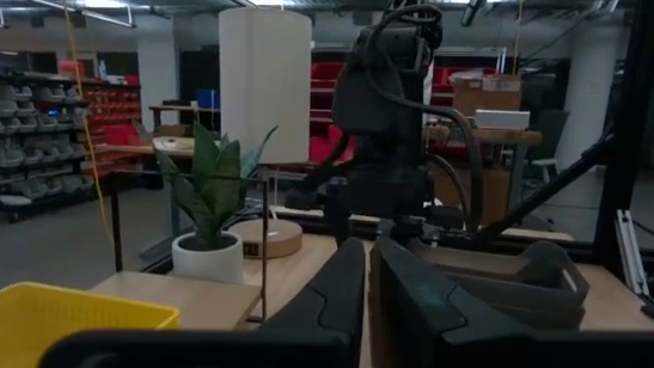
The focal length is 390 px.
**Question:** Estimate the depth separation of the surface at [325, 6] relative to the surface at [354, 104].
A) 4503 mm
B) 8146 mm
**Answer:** A

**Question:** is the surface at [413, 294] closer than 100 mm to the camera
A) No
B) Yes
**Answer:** B

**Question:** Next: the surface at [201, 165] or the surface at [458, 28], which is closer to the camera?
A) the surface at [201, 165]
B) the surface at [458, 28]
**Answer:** A

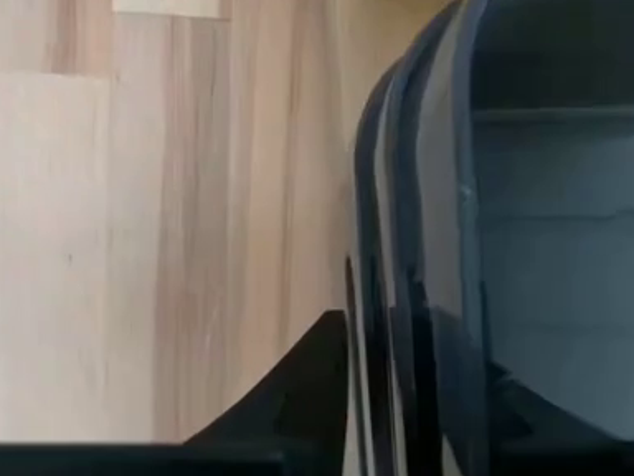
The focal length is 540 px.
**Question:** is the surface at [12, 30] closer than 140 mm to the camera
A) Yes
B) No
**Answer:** B

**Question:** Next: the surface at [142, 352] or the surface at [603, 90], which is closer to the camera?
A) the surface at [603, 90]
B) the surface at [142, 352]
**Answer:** A

